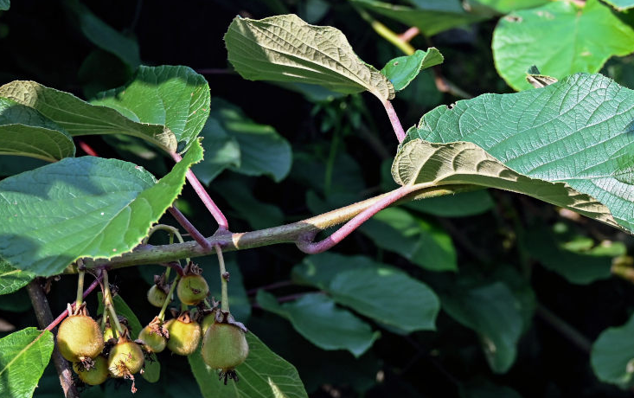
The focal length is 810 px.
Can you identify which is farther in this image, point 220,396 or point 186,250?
point 220,396

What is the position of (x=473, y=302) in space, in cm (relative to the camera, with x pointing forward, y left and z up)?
(153, -30, -20)

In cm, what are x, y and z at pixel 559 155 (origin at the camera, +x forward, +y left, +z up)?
(55, -17, 3)

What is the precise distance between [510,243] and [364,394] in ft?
1.77

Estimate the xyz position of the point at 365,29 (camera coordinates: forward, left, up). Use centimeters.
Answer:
(165, -10, 35)

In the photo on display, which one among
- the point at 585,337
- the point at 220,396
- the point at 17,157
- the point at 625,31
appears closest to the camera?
the point at 220,396

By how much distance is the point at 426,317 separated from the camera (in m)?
1.21

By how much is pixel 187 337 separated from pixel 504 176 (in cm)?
27

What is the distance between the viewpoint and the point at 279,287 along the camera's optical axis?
53.9 inches

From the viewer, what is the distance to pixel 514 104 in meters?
0.58

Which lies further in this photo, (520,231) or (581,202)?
(520,231)

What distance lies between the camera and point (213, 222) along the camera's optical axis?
47.1 inches

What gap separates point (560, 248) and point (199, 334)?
1.25 m

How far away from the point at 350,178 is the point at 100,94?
86 centimetres

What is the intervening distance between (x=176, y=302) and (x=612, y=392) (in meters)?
1.34

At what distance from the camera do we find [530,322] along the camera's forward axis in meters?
1.79

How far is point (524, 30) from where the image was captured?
1.15m

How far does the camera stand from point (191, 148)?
0.53 m

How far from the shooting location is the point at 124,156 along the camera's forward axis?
1.10 m

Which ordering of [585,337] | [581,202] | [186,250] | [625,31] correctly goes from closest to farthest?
[581,202], [186,250], [625,31], [585,337]

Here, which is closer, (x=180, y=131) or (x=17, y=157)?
(x=180, y=131)

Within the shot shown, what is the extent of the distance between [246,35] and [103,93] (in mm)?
184

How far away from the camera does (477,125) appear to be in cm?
58
